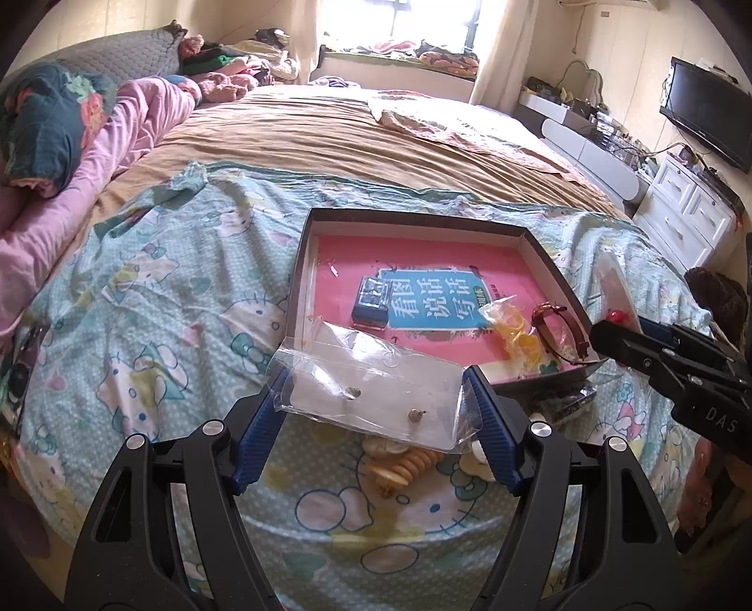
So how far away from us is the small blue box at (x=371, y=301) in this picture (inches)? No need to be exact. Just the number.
10

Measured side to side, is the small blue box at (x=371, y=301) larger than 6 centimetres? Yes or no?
no

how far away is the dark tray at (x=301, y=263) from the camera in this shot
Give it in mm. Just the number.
273

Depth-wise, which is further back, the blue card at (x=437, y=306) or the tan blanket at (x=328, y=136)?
tan blanket

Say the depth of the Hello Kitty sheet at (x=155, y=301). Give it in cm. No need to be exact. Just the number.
25

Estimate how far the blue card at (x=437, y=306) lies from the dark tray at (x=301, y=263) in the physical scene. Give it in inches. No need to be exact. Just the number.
6

